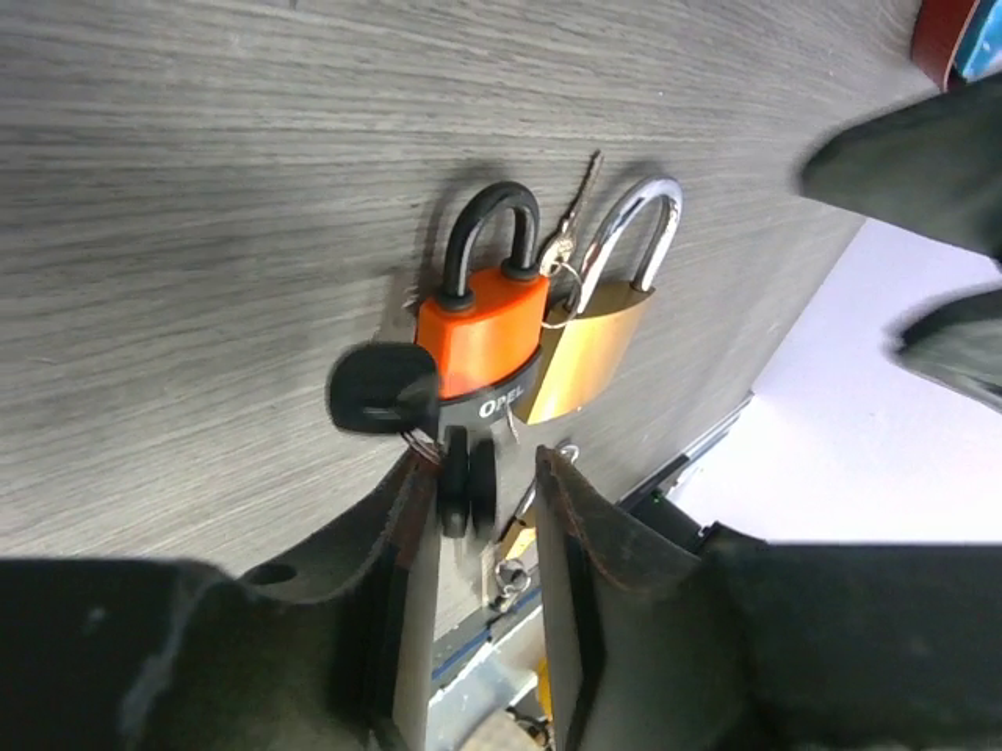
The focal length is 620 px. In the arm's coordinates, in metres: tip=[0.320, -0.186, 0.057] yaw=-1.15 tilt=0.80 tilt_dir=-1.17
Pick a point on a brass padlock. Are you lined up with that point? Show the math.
Brass padlock: at (589, 329)
Where the gripper would land if lowered straight down: (374, 358)
Gap right in the image ≈ 0.080 m
Gap up in the image ≈ -0.037 m (measured parallel to the ground, though from here the point appears above the landing spot)
Image right, in the arm's axes = (cos(yaw), sin(yaw)) = (cos(-1.15), sin(-1.15)) = (0.408, -0.913)
Image up, in the arm's axes = (-sin(yaw), cos(yaw)) = (0.913, 0.408)
Move = gap right * image right + gap up * image up = 0.080 * (0.408, -0.913) + (-0.037) * (0.913, 0.408) = (-0.001, -0.088) m
New position = tip + move = (0.320, -0.186) + (-0.001, -0.088) = (0.319, -0.274) m
Length of the move = sqrt((-0.001)^2 + (-0.088)^2) = 0.088 m
Lined up (within 0.02 m)? 0.088 >= 0.02, so no
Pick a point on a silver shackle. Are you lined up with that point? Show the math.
Silver shackle: at (652, 188)
Where the gripper would land if lowered straight down: (374, 358)
Gap right in the image ≈ 0.111 m
Gap up in the image ≈ 0.007 m
Image right, in the arm's axes = (cos(yaw), sin(yaw)) = (cos(-1.15), sin(-1.15)) = (0.408, -0.913)
Image up, in the arm's axes = (-sin(yaw), cos(yaw)) = (0.913, 0.408)
Move = gap right * image right + gap up * image up = 0.111 * (0.408, -0.913) + 0.007 * (0.913, 0.408) = (0.052, -0.098) m
New position = tip + move = (0.320, -0.186) + (0.052, -0.098) = (0.372, -0.284) m
Length of the move = sqrt(0.052^2 + (-0.098)^2) = 0.111 m
Lined up (within 0.02 m)? 0.111 >= 0.02, so no
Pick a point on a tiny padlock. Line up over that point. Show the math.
Tiny padlock: at (478, 327)
Where the gripper would land if lowered straight down: (374, 358)
Gap right in the image ≈ 0.021 m
Gap up in the image ≈ 0.012 m
Image right, in the arm's axes = (cos(yaw), sin(yaw)) = (cos(-1.15), sin(-1.15)) = (0.408, -0.913)
Image up, in the arm's axes = (-sin(yaw), cos(yaw)) = (0.913, 0.408)
Move = gap right * image right + gap up * image up = 0.021 * (0.408, -0.913) + 0.012 * (0.913, 0.408) = (0.020, -0.014) m
New position = tip + move = (0.320, -0.186) + (0.020, -0.014) = (0.340, -0.200) m
Length of the move = sqrt(0.020^2 + (-0.014)^2) = 0.024 m
Lined up already (within 0.02 m)? 0.024 >= 0.02, so no
